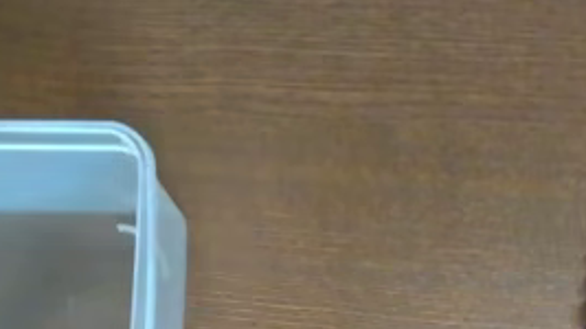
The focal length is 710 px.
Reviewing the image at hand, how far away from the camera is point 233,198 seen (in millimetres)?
376

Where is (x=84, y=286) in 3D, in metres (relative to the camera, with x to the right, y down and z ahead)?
(-0.114, 0.066, 0.377)

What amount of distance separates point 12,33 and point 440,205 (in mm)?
252

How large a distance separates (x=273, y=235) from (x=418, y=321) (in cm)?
8.6

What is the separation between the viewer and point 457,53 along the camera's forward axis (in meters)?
0.376

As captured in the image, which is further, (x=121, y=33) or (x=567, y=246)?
(x=121, y=33)

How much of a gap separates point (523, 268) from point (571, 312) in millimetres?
32

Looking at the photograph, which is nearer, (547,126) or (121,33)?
(547,126)

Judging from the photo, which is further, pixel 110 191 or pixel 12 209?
pixel 12 209

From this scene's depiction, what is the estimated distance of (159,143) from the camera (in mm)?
384

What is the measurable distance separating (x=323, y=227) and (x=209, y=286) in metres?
0.068

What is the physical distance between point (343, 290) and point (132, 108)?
0.149m

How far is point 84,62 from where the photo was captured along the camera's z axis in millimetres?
393

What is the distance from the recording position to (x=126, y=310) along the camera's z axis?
37.3 centimetres

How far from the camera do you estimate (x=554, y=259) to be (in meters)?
0.359

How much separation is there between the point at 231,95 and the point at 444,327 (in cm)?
16.4

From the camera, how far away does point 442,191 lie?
36.8 cm

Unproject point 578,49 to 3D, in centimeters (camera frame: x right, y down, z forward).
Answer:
(14.1, -5.6, 37.1)

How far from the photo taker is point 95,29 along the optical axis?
1.296 feet

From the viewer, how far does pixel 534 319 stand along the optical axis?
35.6 centimetres

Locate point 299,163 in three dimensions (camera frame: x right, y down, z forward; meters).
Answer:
(0.003, 0.000, 0.376)
